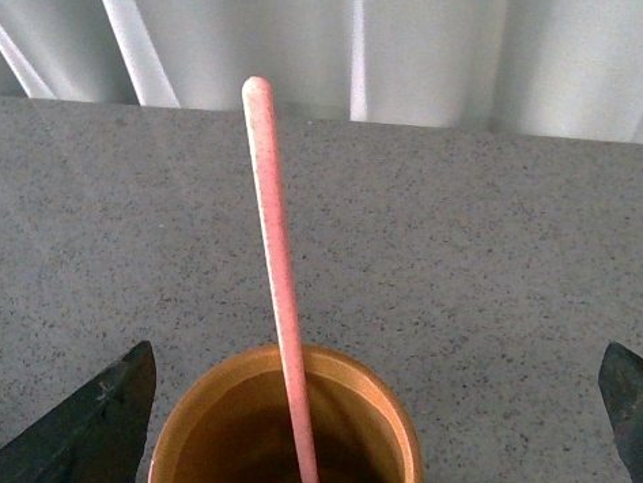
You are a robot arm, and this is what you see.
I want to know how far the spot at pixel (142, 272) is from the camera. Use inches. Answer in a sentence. The spot at pixel (142, 272) has a depth from the camera of 15.2 inches.
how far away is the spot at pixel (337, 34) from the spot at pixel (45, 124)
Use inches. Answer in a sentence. The spot at pixel (337, 34) lies at a distance from the spot at pixel (45, 124) of about 11.4 inches.
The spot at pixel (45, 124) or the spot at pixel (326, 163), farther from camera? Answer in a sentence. Between the spot at pixel (45, 124) and the spot at pixel (326, 163), the one lying at greater depth is the spot at pixel (45, 124).
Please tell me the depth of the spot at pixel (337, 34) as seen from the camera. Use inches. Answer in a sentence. The spot at pixel (337, 34) lies at roughly 17.3 inches from the camera.
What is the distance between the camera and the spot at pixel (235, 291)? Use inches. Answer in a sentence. The spot at pixel (235, 291) appears at a camera distance of 14.4 inches.
